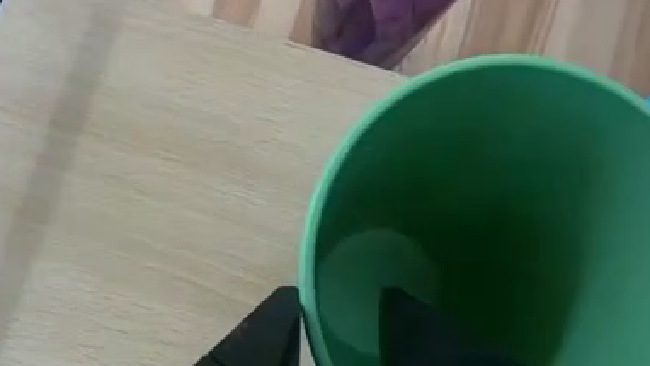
(1) Which ways, and how much each, should the gripper shift so its fingertips land on the green cup at (x=519, y=200)?
1. 1.8in right, 0.5in up and 1.4in forward 2. 1.8in left, 0.5in up and 1.4in forward
Solution: 1
